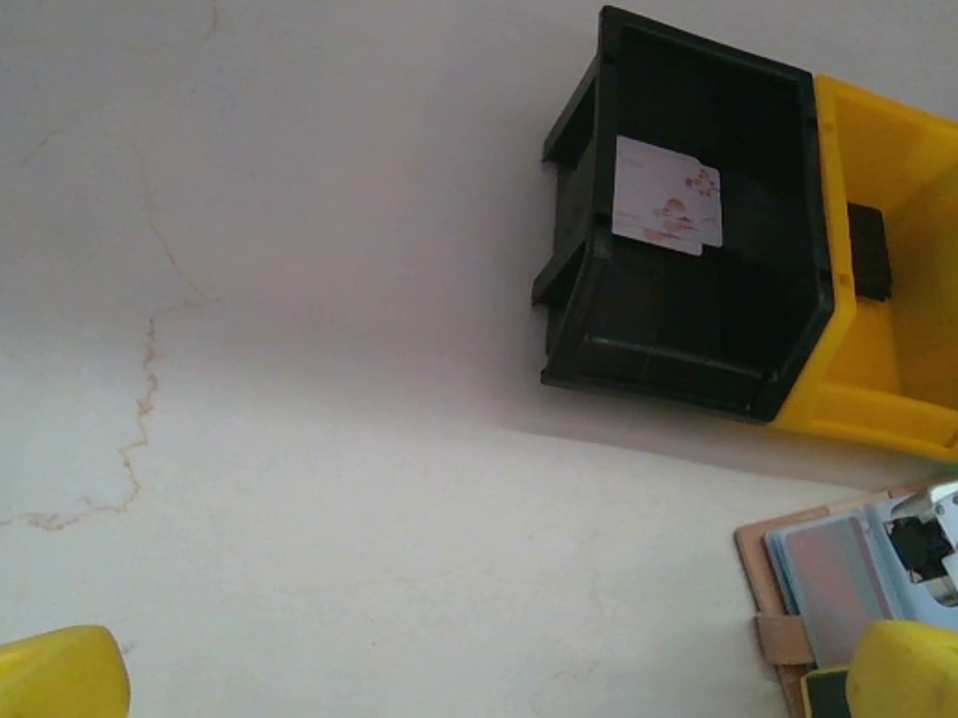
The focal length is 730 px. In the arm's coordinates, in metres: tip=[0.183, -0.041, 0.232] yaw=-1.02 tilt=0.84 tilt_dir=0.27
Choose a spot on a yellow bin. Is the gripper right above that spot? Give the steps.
Yellow bin: pixel (918, 371)
Going straight down, the gripper lands at: (327, 659)
Offset right in the image ~ 0.322 m
Offset up in the image ~ 0.150 m
Image right, in the arm's axes = (cos(yaw), sin(yaw)) = (cos(-1.02), sin(-1.02)) = (0.523, -0.852)
Image up, in the arm's axes = (-sin(yaw), cos(yaw)) = (0.852, 0.523)
Move = offset right * image right + offset up * image up = 0.322 * (0.523, -0.852) + 0.150 * (0.852, 0.523) = (0.296, -0.196) m
New position = tip + move = (0.183, -0.041) + (0.296, -0.196) = (0.479, -0.237) m
Distance to move = sqrt(0.296**2 + (-0.196)**2) = 0.355 m
Lined up (within 0.02 m)? 0.355 >= 0.02, so no
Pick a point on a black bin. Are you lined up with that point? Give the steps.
Black bin: pixel (717, 331)
Going straight down, the gripper lands at: (327, 659)
Offset right in the image ~ 0.199 m
Offset up in the image ~ 0.165 m
Image right, in the arm's axes = (cos(yaw), sin(yaw)) = (cos(-1.02), sin(-1.02)) = (0.523, -0.852)
Image up, in the arm's axes = (-sin(yaw), cos(yaw)) = (0.852, 0.523)
Move = offset right * image right + offset up * image up = 0.199 * (0.523, -0.852) + 0.165 * (0.852, 0.523) = (0.245, -0.083) m
New position = tip + move = (0.183, -0.041) + (0.245, -0.083) = (0.428, -0.124) m
Distance to move = sqrt(0.245**2 + (-0.083)**2) = 0.259 m
Lined up (within 0.02 m)? 0.259 >= 0.02, so no
